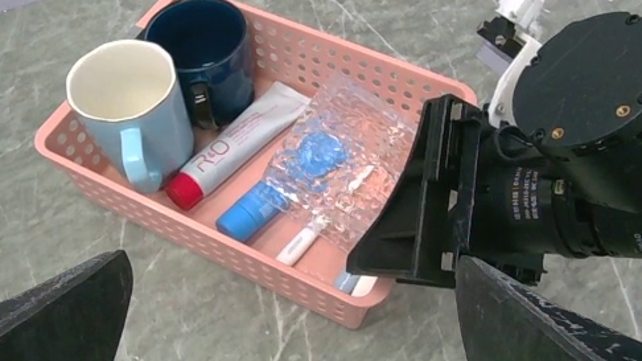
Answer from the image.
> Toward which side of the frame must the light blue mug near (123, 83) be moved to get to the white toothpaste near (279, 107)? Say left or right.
Right
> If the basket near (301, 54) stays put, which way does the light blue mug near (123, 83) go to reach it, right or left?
Right
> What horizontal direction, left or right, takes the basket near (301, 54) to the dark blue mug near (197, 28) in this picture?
Left
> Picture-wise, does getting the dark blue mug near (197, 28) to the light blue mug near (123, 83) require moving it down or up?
Down
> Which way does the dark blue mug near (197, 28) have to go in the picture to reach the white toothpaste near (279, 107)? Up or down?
Down
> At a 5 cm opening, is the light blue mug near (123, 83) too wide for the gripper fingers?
Yes
